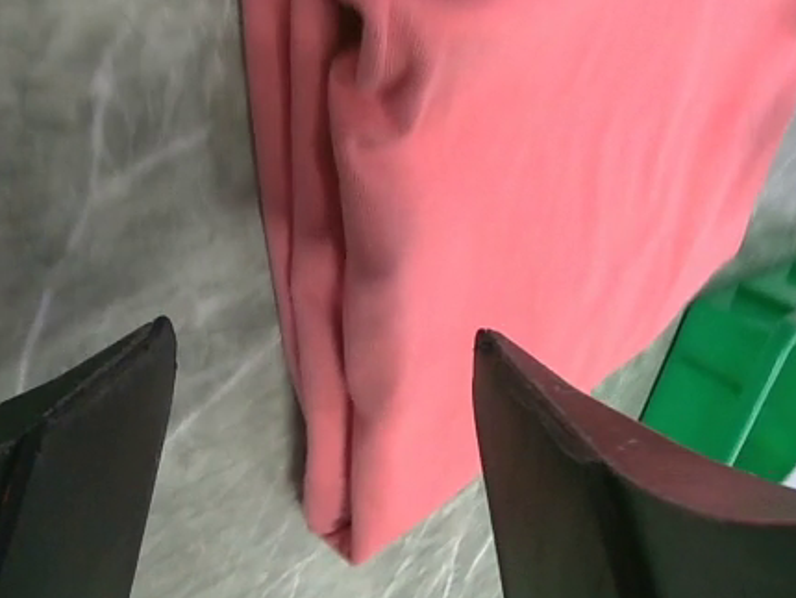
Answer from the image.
<question>From the camera's perspective, does the hand sit right or left of the green tray seen at (767, 343)? Format: JSON</question>
<answer>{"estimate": "left"}</answer>
<question>Which way along the image's horizontal axis does the green tray seen at (767, 343) need to go to meet the cloth seen at (532, 24)? Reply with left or right. Format: JSON</question>
<answer>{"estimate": "left"}</answer>
<question>Imagine the robot picked up the green tray seen at (767, 343) and placed it at the cloth seen at (532, 24). Would it have moved the object closer to the camera or farther from the camera? Format: JSON</question>
<answer>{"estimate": "closer"}</answer>
<question>To reach the cloth seen at (532, 24) in this image, which way should the green tray seen at (767, 343) go vertically? Format: JSON</question>
<answer>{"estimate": "up"}</answer>
